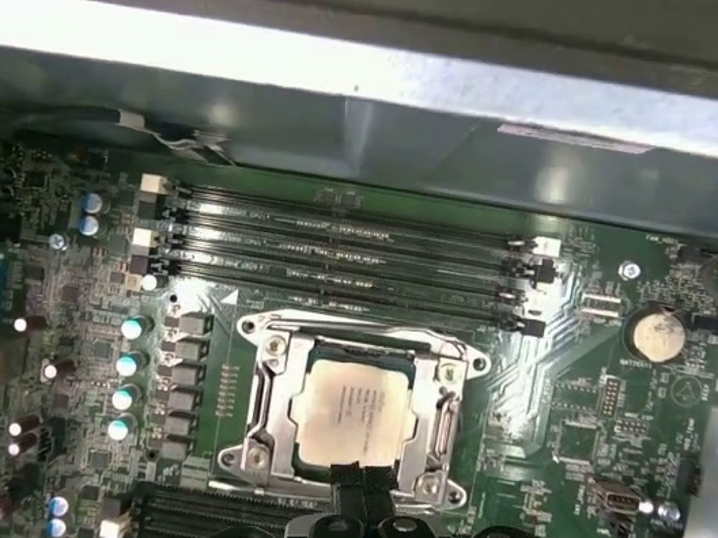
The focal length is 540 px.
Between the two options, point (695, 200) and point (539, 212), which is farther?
point (539, 212)

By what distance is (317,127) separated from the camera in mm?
155

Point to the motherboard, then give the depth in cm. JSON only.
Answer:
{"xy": [603, 413], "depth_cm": 22.6}

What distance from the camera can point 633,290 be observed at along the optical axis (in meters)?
0.224

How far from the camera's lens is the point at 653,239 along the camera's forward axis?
0.733ft

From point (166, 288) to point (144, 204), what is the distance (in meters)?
0.038

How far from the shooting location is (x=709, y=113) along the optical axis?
0.229 feet

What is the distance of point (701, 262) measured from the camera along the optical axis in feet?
0.736

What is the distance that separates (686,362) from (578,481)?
0.066 meters

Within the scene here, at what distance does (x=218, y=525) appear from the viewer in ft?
0.717

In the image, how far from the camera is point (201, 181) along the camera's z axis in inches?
8.52

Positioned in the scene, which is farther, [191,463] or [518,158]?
[191,463]

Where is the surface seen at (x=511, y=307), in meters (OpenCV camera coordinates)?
(0.061, 0.016, 0.218)

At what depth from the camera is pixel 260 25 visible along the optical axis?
0.221 feet

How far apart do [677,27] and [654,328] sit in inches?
7.01

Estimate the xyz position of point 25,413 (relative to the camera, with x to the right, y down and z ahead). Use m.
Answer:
(-0.142, 0.061, 0.218)

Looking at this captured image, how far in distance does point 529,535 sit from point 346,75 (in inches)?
3.78

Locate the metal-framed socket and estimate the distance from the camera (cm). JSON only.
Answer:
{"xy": [259, 401], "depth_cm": 21.8}

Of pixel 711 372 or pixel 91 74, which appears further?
pixel 711 372
